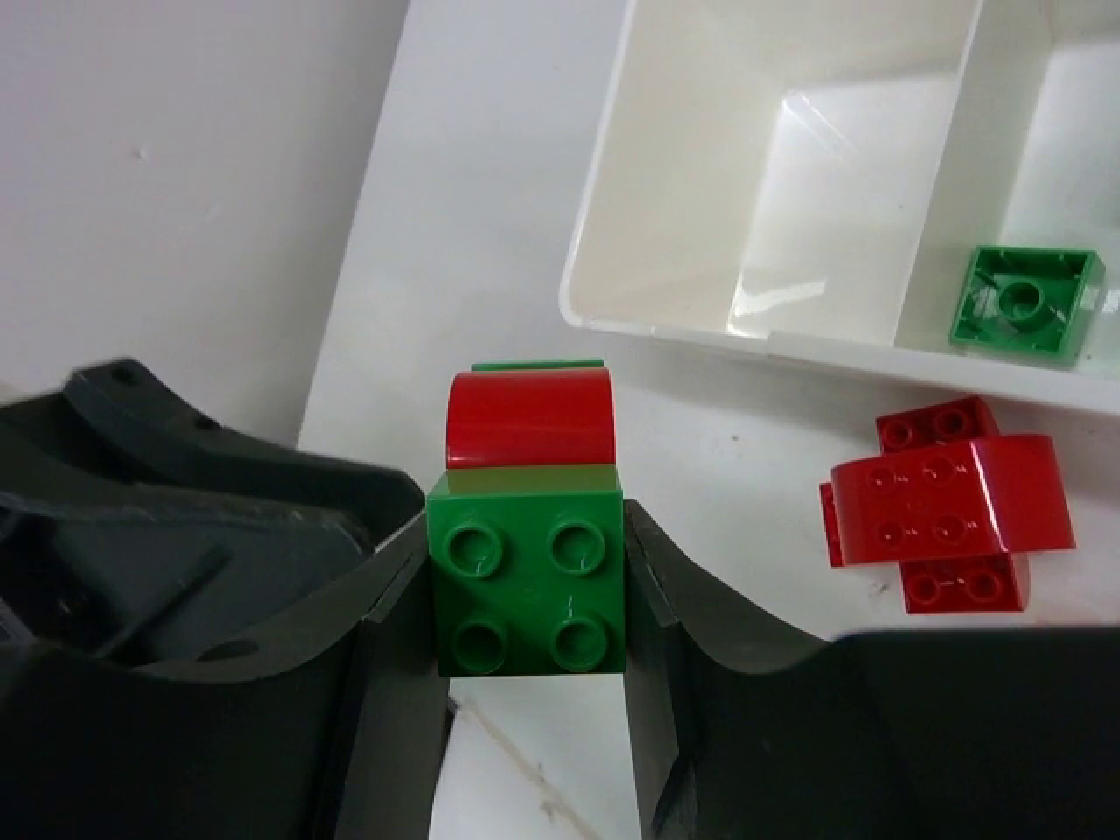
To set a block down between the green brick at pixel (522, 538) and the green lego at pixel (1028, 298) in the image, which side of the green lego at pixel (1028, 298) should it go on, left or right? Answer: Left
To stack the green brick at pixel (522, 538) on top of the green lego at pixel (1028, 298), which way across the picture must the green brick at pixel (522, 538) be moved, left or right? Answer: Right
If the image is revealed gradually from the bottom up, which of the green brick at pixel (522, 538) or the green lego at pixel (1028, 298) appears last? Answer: The green lego
